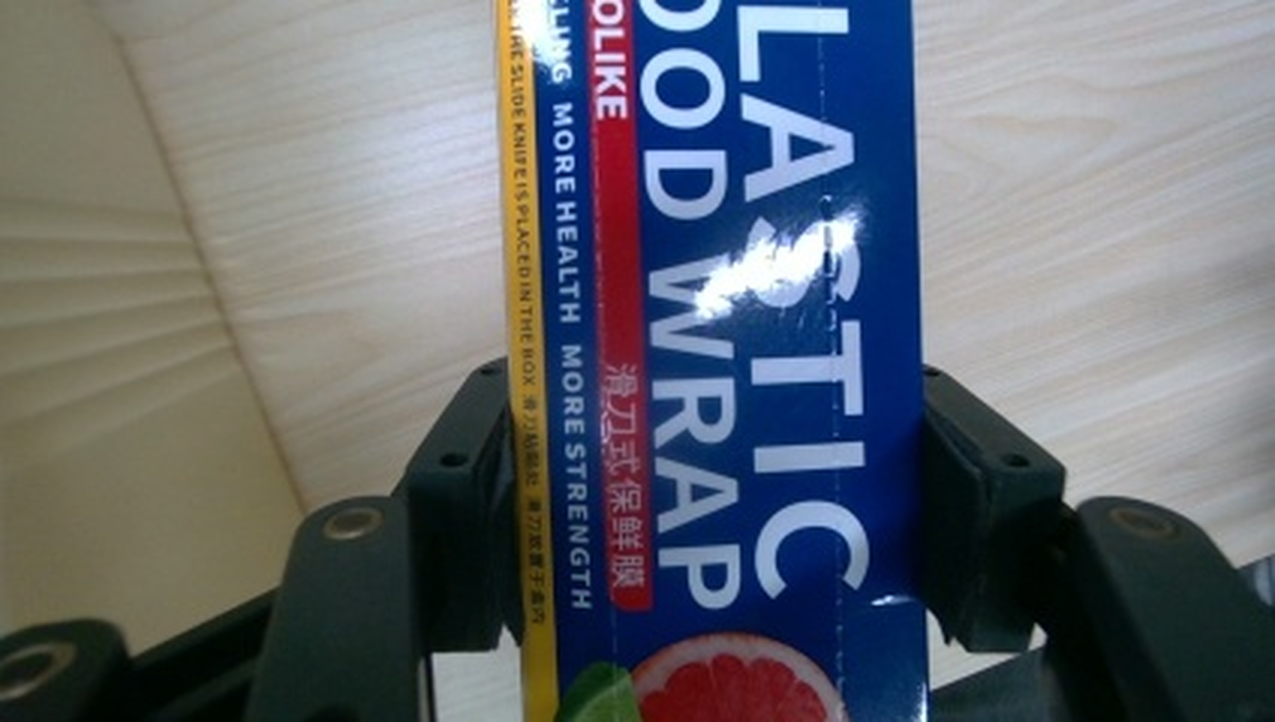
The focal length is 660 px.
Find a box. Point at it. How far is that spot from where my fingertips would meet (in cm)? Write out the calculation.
Where the fingertips would meet: at (693, 404), depth ≈ 11.4 cm
Box: at (711, 127), depth ≈ 8.3 cm
Ahead = object depth − fingertip depth = 8.3 − 11.4 = -3.1 cm
Right of the fingertips ≈ 0.0 cm
Down from the fingertips ≈ -3.7 cm
Straight-line distance = √(ahead² + right² + down²) = √((-3.1)² + 0.0² + (-3.7)²) = 4.8 cm
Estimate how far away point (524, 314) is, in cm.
8.3
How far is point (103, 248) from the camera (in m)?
0.174
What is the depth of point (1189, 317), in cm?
30.7
